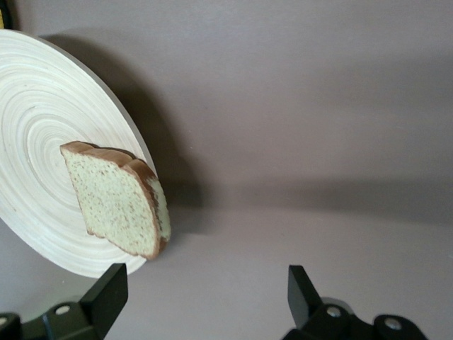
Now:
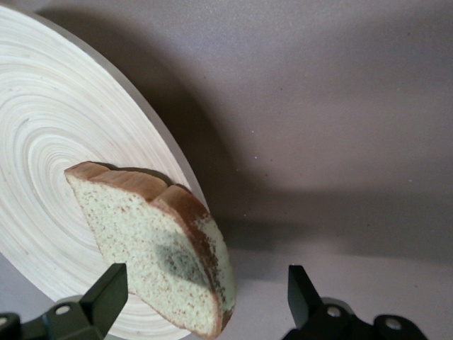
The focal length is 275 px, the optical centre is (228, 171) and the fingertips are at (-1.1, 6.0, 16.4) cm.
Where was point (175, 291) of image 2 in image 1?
[132, 227]
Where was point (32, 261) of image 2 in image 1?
[19, 217]
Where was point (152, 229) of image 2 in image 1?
[121, 185]
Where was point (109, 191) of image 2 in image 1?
[94, 161]
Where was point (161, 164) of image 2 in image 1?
[129, 146]
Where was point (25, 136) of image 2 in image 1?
[29, 118]
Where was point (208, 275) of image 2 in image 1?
[152, 212]
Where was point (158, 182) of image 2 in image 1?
[127, 156]
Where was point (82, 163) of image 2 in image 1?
[73, 142]
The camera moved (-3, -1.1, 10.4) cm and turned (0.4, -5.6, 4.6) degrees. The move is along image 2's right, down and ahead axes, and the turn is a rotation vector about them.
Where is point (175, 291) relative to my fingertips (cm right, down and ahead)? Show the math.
In image 1: (132, 227)
Lens distortion: small
With the camera's turn undone = (132, 227) rotated by (-0.4, 5.6, -4.6) degrees = (166, 234)
Disparity in y = 234 - 291 = -57 px
Pixels from centre = 234 - 171 = 63 px
Depth = (focal length × move down - pixels from centre × move ahead) / disparity = (275 × (-1.1) - 63 × 10.4) / (-57) = (-302.5 - 655.2) / (-57) = -957.7 / (-57) = 16.8 cm
Right of the camera = (x - centre x) × depth / focal length = (175 - 228) × 16.8 / 275 = -3.2 cm
Down from the camera = (y - centre y) × depth / focal length = (291 - 171) × 16.8 / 275 = 7.3 cm
From the fingertips = (right, down, depth) - fingertips = (-3.2, 7.3, 16.8) - (-1.1, 6.0, 16.4) = (-2.1, 1.3, 0.4) cm
Between the fingers? maybe
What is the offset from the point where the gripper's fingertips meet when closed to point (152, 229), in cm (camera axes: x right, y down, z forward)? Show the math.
In image 1: (121, 185)
Lens distortion: small
With the camera's turn undone = (121, 185) rotated by (-0.4, 5.6, -4.6) degrees = (152, 194)
Disparity in y = 194 - 229 = -35 px
Pixels from centre = 194 - 171 = 23 px
Depth = (focal length × move down - pixels from centre × move ahead) / disparity = (275 × (-1.1) - 23 × 10.4) / (-35) = (-302.5 - 239.2) / (-35) = -541.7 / (-35) = 15.5 cm
Right of the camera = (x - centre x) × depth / focal length = (152 - 228) × 15.5 / 275 = -4.3 cm
Down from the camera = (y - centre y) × depth / focal length = (229 - 171) × 15.5 / 275 = 3.3 cm
From the fingertips = (right, down, depth) - fingertips = (-4.3, 3.3, 15.5) - (-1.1, 6.0, 16.4) = (-3.2, -2.7, -0.9) cm
Between the fingers? no
